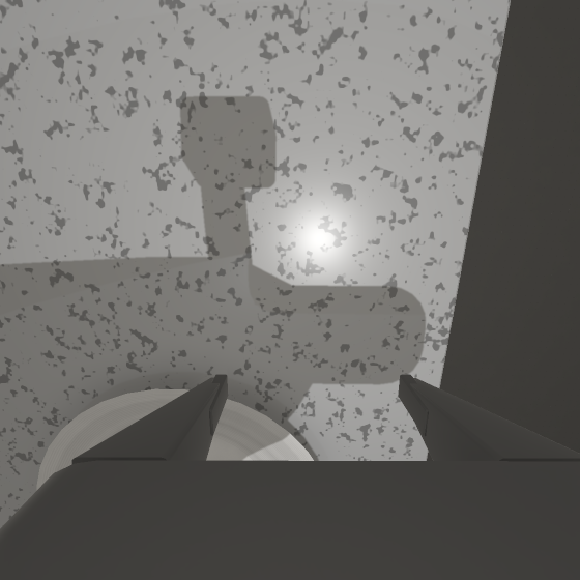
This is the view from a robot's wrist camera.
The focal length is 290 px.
1. The point at (266, 297) relative to the end effector axis, up/down, as seen from the wrist camera?
Up 1.7 centimetres
2. Identify whether the point at (56, 128) is left or right of the gripper in the image.
Left
3. Is the gripper currently to the right of the point at (171, 103), so that it must move left?
Yes
4. sideways offset the point at (266, 297) vs gripper
Left 2.8 centimetres
